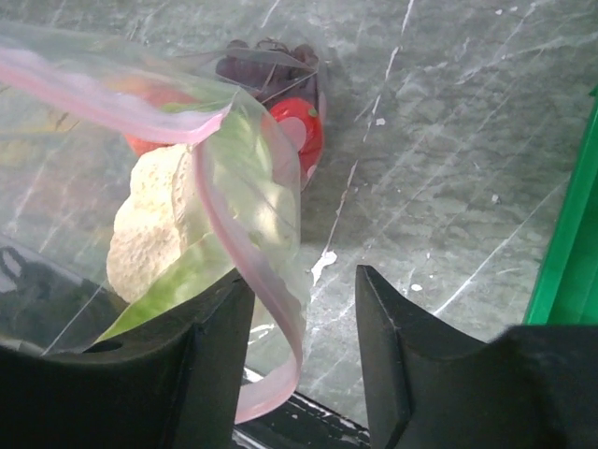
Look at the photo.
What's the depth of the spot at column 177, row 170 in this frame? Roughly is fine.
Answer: 19 centimetres
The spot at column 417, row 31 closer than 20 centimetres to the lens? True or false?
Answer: False
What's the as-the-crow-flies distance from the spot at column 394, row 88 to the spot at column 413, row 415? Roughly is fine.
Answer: 32 centimetres
